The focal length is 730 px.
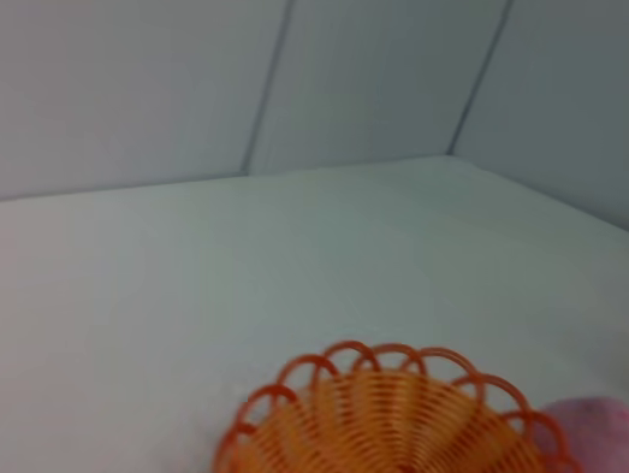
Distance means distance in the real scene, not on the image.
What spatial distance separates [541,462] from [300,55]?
15.36 inches

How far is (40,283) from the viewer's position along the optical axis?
384 millimetres

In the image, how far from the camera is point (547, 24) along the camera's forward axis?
2.604 feet

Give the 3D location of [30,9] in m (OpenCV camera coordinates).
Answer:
(-0.158, -0.127, 0.411)

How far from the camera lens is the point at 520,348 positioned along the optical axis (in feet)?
1.537

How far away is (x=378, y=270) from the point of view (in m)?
0.518

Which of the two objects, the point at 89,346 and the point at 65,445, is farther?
the point at 89,346

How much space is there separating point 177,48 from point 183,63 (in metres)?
0.012

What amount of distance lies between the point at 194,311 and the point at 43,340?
8.4 centimetres

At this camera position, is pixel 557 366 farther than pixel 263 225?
No

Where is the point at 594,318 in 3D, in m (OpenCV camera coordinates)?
(0.209, 0.061, 0.550)

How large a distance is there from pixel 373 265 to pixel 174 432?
245 millimetres

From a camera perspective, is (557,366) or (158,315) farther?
(557,366)

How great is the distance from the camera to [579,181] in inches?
31.91

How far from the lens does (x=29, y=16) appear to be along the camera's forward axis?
1.354ft

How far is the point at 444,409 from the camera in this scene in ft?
1.104

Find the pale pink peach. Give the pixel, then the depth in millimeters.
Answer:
(607, 454), 313 millimeters

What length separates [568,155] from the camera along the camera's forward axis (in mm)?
811
